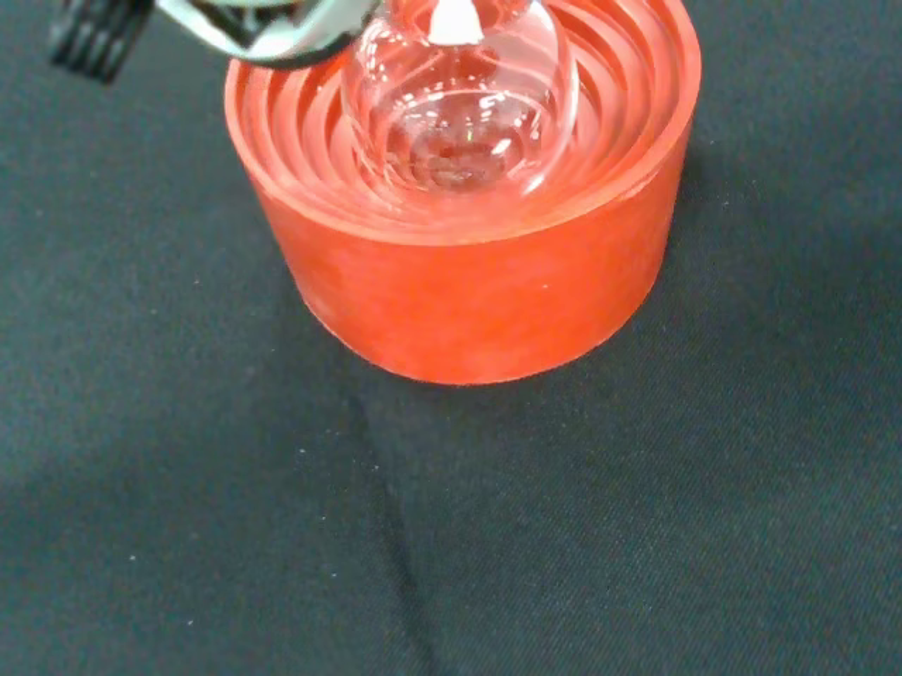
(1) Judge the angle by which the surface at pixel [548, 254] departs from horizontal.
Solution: About 89 degrees.
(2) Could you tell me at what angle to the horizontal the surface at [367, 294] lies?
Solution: About 89 degrees.
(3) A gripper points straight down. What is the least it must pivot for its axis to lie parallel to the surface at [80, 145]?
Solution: About 90 degrees.
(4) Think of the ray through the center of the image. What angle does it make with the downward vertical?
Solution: About 33 degrees.
